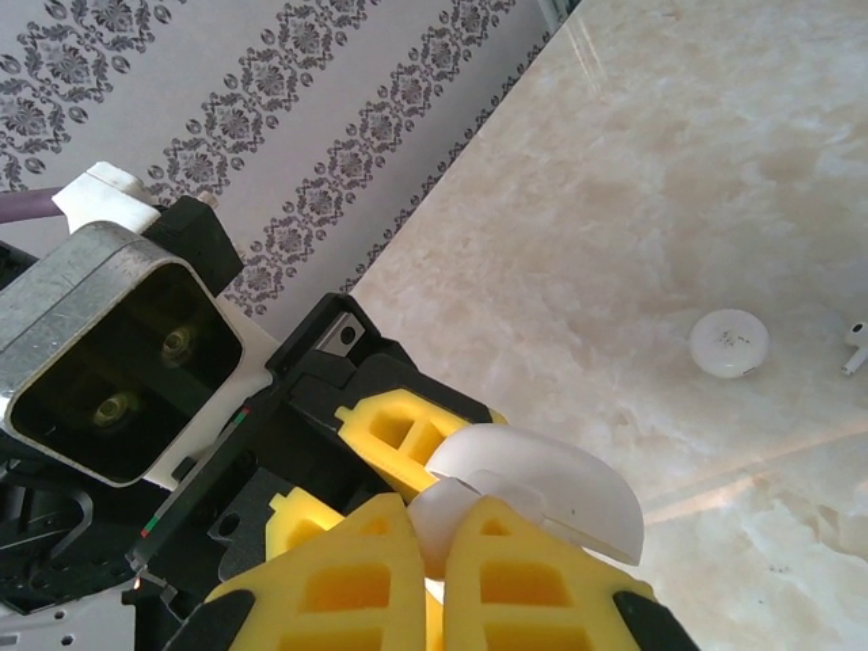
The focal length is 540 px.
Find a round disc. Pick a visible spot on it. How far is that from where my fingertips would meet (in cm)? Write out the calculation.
Where the fingertips would meet: at (437, 532), depth ≈ 9.3 cm
Round disc: at (731, 343), depth ≈ 35.6 cm
Forward = object depth - fingertip depth = 35.6 - 9.3 = 26.3 cm
Right of the fingertips ≈ 19.9 cm
Down from the fingertips ≈ -2.7 cm
Straight-line distance = √(forward² + right² + down²) = √(26.3² + 19.9² + (-2.7)²) = 33.1 cm
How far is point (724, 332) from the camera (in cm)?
36.2
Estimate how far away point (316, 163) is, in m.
0.631
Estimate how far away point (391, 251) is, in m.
0.645
